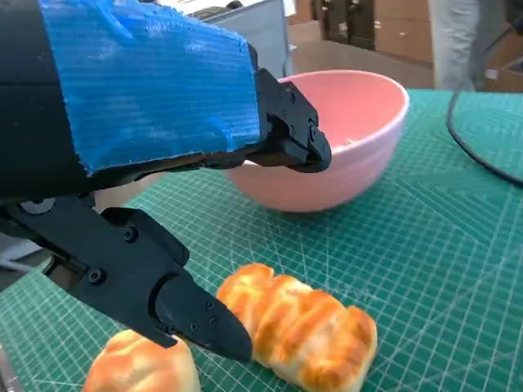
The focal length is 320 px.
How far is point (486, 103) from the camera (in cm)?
42.1
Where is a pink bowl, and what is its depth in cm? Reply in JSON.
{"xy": [362, 106], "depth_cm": 34.5}
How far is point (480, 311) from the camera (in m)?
0.216
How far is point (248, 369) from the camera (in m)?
0.222
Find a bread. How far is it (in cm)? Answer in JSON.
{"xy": [131, 363], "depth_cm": 19.7}
